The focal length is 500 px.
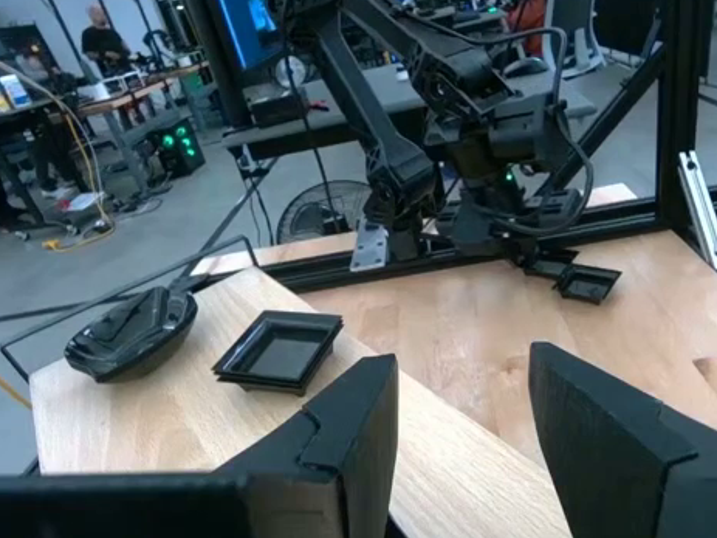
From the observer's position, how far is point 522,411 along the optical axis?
43.4 centimetres

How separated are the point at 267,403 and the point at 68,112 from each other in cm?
399.1

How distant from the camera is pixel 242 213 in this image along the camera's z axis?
351.2 cm

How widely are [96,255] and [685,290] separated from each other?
11.862 feet

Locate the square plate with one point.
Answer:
(279, 349)

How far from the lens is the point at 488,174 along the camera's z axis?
1.788 feet

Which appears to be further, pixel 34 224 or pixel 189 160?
pixel 189 160

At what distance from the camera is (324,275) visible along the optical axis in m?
0.732

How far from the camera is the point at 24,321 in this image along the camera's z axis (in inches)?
114.43

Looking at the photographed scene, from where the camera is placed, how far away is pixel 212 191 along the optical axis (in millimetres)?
4132

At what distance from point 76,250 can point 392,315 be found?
3626 millimetres

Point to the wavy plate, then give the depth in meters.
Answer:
(133, 331), 0.630 meters

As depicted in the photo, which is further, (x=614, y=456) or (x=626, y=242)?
(x=626, y=242)

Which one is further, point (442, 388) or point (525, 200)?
point (525, 200)

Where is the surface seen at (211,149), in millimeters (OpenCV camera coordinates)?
(-1428, -1174, 5119)

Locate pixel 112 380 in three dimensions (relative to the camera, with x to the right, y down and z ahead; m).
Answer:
(-0.280, 0.128, 0.604)

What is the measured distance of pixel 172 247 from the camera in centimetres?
329.0

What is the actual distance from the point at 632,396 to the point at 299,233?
1.788 meters

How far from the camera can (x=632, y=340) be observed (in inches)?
18.49
